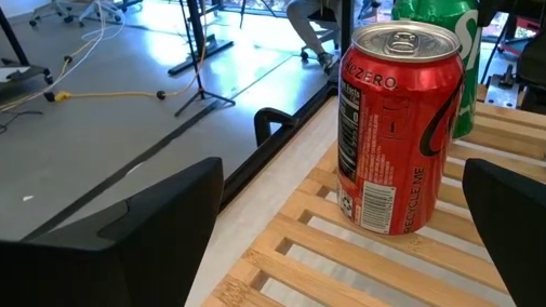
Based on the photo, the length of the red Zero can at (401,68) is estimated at 5.0 inches.
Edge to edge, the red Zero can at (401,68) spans 2.4 inches.
